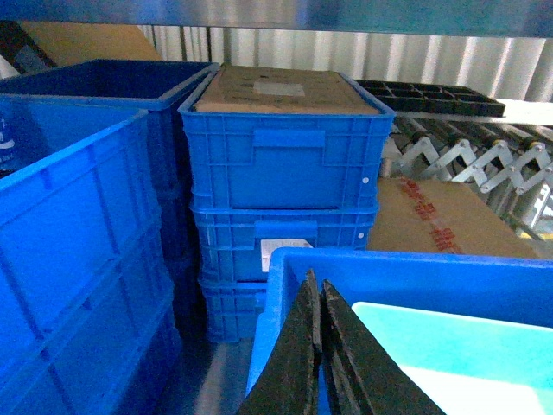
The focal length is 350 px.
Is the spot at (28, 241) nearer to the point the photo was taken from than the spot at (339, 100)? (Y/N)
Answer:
Y
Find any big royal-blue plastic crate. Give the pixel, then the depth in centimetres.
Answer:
(285, 285), 40 cm
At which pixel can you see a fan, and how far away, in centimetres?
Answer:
not in this picture
